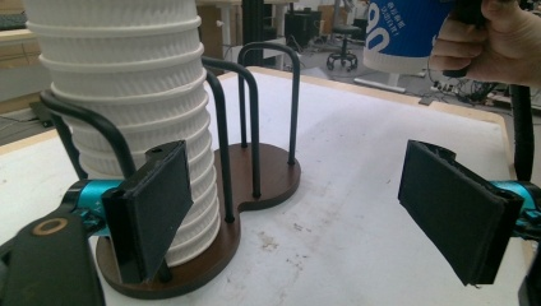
shallower of the surface at (165,274) and the surface at (393,188): surface at (165,274)
depth reading for the surface at (357,91) (mm): 573
camera distance difference the surface at (296,89) vs the surface at (165,170) (mm): 175
camera depth of the surface at (192,103) (mm): 151
the surface at (388,217) depth (from camera) (mm): 252
measured distance the surface at (165,274) to the surface at (388,217) (mm): 191
direct distance the surface at (192,103)–the surface at (393,188) (mm): 229
